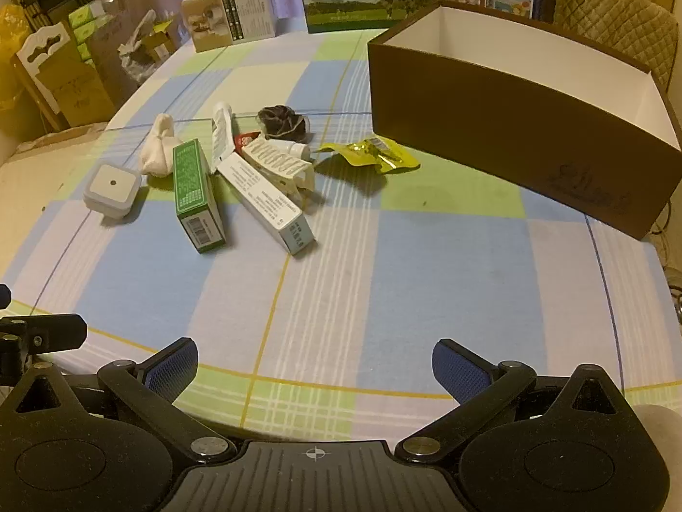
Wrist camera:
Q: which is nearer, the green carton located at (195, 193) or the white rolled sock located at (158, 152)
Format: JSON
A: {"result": "green carton"}
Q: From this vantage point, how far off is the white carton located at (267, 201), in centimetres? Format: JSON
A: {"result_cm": 31.3}
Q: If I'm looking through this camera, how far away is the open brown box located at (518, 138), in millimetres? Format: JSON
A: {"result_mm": 298}
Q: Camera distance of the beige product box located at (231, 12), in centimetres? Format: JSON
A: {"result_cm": 61.3}
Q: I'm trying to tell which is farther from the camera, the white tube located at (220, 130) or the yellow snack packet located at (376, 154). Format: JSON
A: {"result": "white tube"}
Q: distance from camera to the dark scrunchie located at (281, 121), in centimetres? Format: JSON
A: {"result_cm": 40.1}
